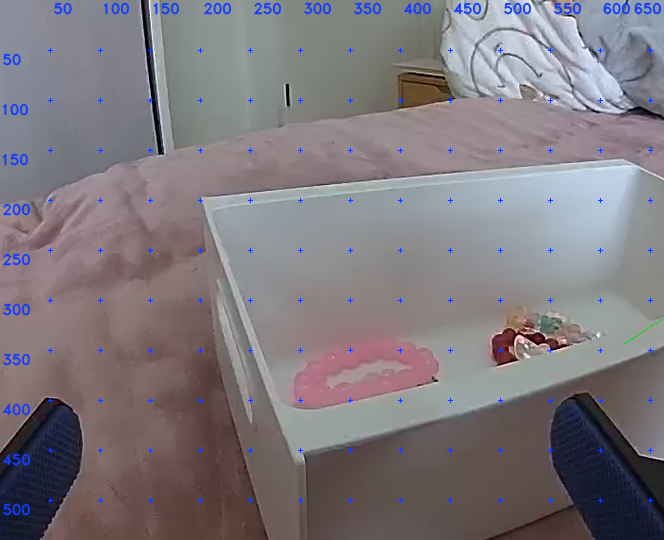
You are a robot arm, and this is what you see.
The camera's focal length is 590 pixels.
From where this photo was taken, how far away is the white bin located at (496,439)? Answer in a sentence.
The distance from the camera to the white bin located at (496,439) is 17.4 cm.
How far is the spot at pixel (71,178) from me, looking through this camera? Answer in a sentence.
The camera is separated from the spot at pixel (71,178) by 157.5 cm.
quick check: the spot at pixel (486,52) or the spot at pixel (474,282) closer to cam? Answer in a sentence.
Comparing the spot at pixel (486,52) and the spot at pixel (474,282), the smaller distance from the camera belongs to the spot at pixel (474,282).
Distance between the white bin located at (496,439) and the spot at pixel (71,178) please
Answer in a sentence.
The spot at pixel (71,178) lies at a distance from the white bin located at (496,439) of about 164.8 cm.
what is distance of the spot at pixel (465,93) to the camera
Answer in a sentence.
The spot at pixel (465,93) is at a depth of 101.6 cm.
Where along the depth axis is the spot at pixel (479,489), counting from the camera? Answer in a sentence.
The distance between the lens and the spot at pixel (479,489) is 18.8 cm.
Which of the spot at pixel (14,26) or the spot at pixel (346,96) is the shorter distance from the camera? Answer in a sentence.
Out of the spot at pixel (14,26) and the spot at pixel (346,96), closest to the camera is the spot at pixel (14,26).
